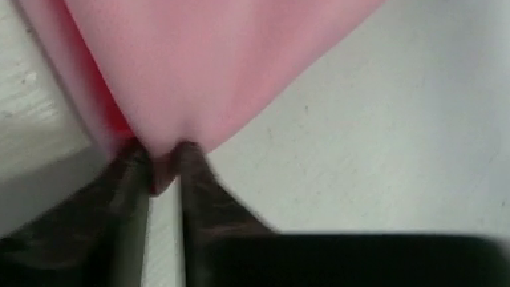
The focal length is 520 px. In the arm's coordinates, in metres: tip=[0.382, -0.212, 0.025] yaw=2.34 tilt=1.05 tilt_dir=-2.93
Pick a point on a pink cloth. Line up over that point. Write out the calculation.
Pink cloth: pixel (174, 8)
Spot straight below the gripper: (155, 151)
Offset right in the picture ≈ 0.006 m
Offset up in the picture ≈ 0.042 m
Picture right, in the arm's axes = (cos(yaw), sin(yaw)) = (cos(2.34), sin(2.34)) = (-0.696, 0.718)
Picture up, in the arm's axes = (-sin(yaw), cos(yaw)) = (-0.718, -0.696)
Move = offset right × picture right + offset up × picture up = 0.006 × (-0.696, 0.718) + 0.042 × (-0.718, -0.696) = (-0.034, -0.025) m
Target = tip + move = (0.382, -0.212) + (-0.034, -0.025) = (0.348, -0.237) m
Distance to move = √((-0.034)² + (-0.025)²) = 0.042 m
Lined up to begin with (within 0.02 m)? 0.042 ≥ 0.02, so no
